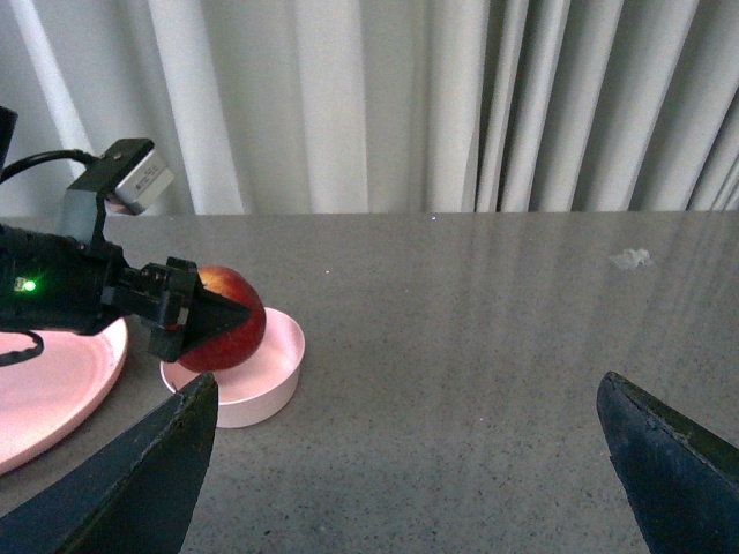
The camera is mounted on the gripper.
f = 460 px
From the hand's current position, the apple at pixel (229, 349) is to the left.
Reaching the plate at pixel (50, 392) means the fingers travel eleven inches left, eight inches down and nine inches forward.
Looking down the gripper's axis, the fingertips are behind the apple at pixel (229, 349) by eight inches.
